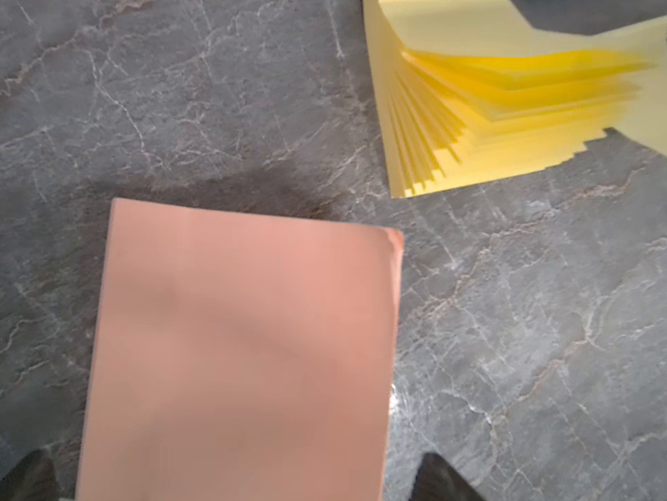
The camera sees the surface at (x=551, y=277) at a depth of nineteen centimetres.
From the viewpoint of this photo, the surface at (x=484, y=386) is eighteen centimetres away.
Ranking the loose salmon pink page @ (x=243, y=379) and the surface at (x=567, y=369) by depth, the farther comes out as the surface at (x=567, y=369).
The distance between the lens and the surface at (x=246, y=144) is fourteen centimetres.
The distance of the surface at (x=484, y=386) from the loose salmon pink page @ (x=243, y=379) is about ten centimetres.
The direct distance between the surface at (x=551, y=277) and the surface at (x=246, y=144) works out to twelve centimetres.
